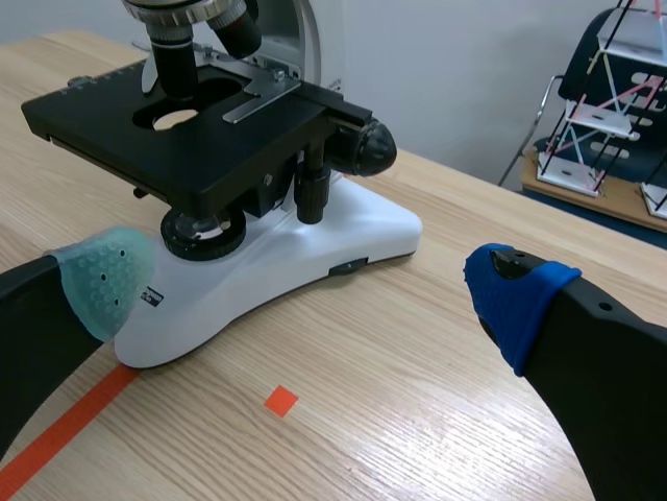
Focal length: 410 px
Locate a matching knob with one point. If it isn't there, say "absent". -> <367, 147>
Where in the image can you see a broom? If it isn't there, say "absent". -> absent
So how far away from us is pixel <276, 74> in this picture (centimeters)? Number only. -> 28.1
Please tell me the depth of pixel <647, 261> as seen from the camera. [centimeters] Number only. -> 47.6
